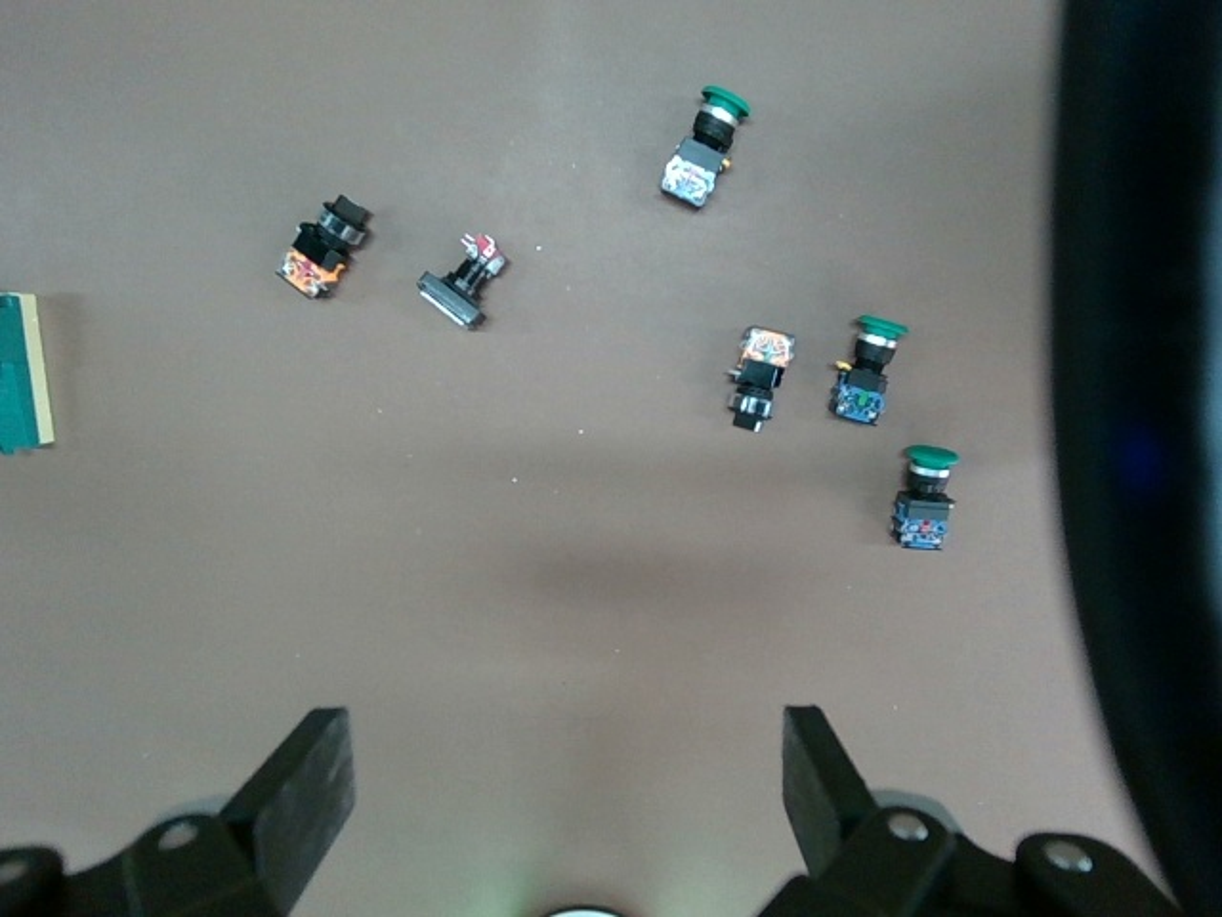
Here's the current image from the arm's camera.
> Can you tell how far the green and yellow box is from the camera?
58.0 cm
